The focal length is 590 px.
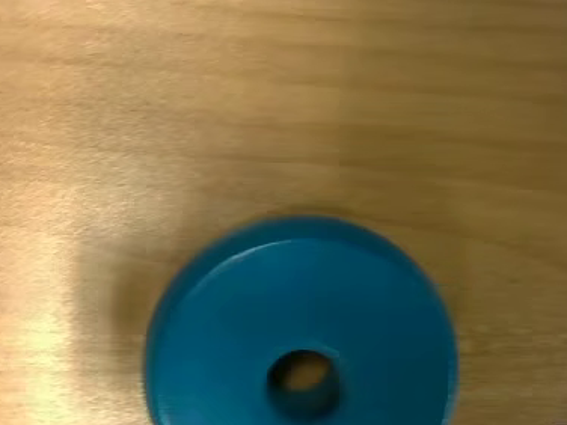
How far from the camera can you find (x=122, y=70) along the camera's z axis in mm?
127

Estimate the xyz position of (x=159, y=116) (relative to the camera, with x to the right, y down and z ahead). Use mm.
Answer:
(-27, -21, 129)

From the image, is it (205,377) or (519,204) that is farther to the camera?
(519,204)

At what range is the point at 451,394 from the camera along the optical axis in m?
0.12

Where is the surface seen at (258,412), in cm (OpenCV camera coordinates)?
(-0.5, 4.1, 11.7)

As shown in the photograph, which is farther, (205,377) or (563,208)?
(563,208)

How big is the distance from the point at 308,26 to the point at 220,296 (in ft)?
0.20

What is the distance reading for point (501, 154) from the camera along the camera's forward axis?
13.5cm

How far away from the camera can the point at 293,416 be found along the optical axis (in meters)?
0.12

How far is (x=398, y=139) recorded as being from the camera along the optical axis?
0.13 meters

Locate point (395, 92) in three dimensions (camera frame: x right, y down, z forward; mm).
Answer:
(24, -26, 131)

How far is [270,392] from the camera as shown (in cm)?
12.0

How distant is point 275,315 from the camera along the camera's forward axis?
115mm

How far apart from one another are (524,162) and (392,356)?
2.12 inches

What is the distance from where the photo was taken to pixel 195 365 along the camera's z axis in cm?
11.5

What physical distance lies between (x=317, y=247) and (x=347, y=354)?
22 mm

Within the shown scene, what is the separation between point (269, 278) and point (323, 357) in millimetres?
25

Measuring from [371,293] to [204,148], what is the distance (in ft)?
0.16

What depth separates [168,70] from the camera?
0.13 meters

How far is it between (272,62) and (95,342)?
0.245ft
